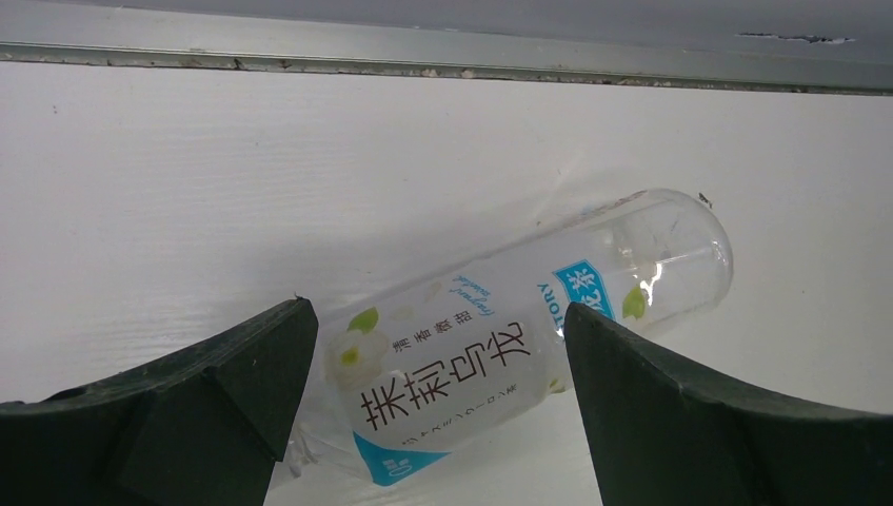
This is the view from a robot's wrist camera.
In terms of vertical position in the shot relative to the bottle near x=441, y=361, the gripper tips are further up.
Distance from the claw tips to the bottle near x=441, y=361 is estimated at 1.8 cm.
